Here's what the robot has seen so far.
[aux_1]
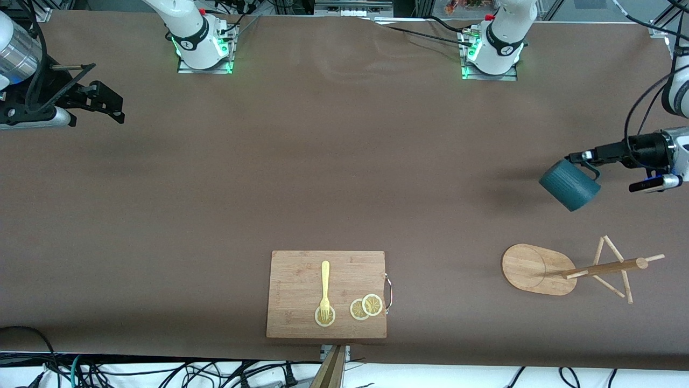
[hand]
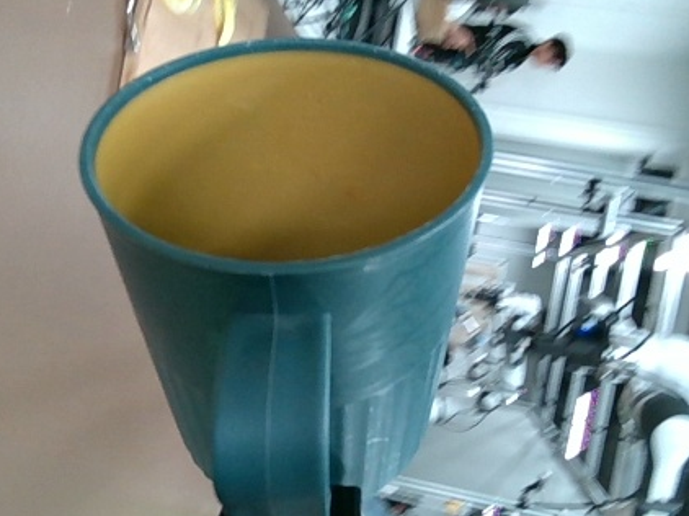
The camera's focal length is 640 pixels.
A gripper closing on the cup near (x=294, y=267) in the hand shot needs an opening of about 67 mm.
